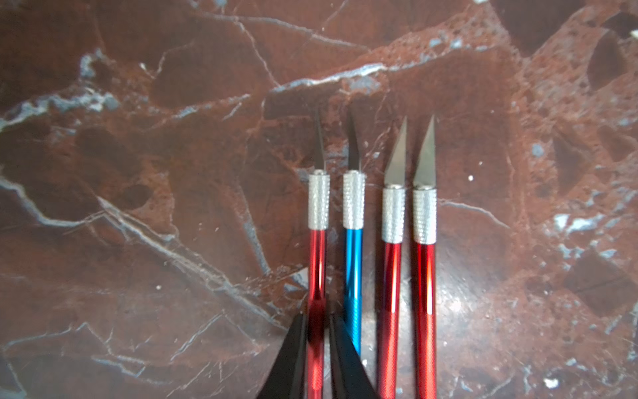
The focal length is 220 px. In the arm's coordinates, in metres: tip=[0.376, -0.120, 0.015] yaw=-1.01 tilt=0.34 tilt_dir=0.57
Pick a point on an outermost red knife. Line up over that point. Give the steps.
Outermost red knife: at (317, 262)
Where the gripper would land: (317, 325)
Error right in the picture ≈ -0.001 m
Error up in the picture ≈ 0.027 m
Picture right, in the arm's axes = (cos(yaw), sin(yaw)) = (cos(-1.01), sin(-1.01)) = (0.532, -0.847)
Picture up, in the arm's axes = (-sin(yaw), cos(yaw)) = (0.847, 0.532)
Move = error right × picture right + error up × picture up = -0.001 × (0.532, -0.847) + 0.027 × (0.847, 0.532) = (0.022, 0.015) m
Goal = tip + move = (0.376, -0.120) + (0.022, 0.015) = (0.398, -0.105) m
Length of the move = √(0.022² + 0.015²) = 0.027 m
Already lined up (within 0.02 m)? 0.027 ≥ 0.02, so no
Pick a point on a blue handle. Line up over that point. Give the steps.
Blue handle: at (353, 269)
Where the gripper would land: (317, 325)
Error right in the picture ≈ 0.014 m
Error up in the picture ≈ 0.024 m
Picture right, in the arm's axes = (cos(yaw), sin(yaw)) = (cos(-1.01), sin(-1.01)) = (0.532, -0.847)
Picture up, in the arm's axes = (-sin(yaw), cos(yaw)) = (0.847, 0.532)
Move = error right × picture right + error up × picture up = 0.014 × (0.532, -0.847) + 0.024 × (0.847, 0.532) = (0.028, 0.001) m
Goal = tip + move = (0.376, -0.120) + (0.028, 0.001) = (0.404, -0.119) m
Length of the move = √(0.028² + 0.001²) = 0.028 m
Already lined up (within 0.02 m)? 0.028 ≥ 0.02, so no
